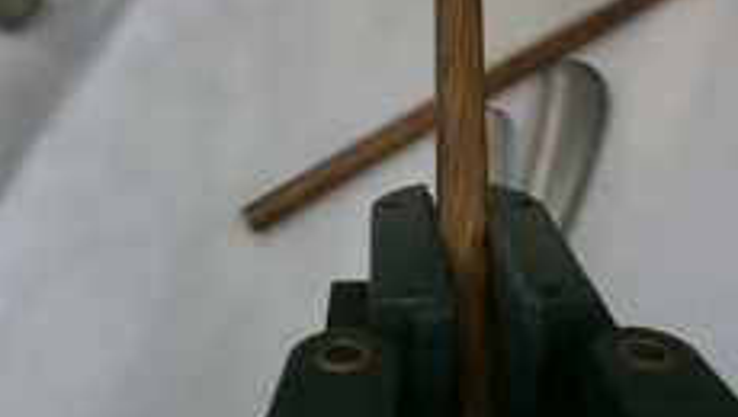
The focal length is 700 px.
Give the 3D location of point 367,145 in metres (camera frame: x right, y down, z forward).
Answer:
(0.000, -0.017, 0.187)

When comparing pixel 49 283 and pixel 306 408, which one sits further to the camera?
pixel 49 283

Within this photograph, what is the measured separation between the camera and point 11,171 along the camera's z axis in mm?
193

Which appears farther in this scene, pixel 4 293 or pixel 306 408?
pixel 4 293

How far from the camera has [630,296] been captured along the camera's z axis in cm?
17.5

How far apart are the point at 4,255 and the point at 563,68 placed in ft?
0.52

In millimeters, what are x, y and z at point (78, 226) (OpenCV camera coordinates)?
(-77, 5, 188)

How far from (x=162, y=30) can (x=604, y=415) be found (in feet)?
0.57

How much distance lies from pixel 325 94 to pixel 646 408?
0.15 m

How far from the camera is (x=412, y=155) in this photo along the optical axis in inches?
7.38

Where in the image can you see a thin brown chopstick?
(454,17)

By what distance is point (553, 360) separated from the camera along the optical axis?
7.5cm

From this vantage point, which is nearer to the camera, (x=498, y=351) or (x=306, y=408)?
(x=306, y=408)

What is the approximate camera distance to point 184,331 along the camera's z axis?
0.18 m

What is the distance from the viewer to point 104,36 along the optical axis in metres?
0.20

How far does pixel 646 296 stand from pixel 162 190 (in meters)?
0.13

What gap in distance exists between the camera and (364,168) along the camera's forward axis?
18.7 centimetres

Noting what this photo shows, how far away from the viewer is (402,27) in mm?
197
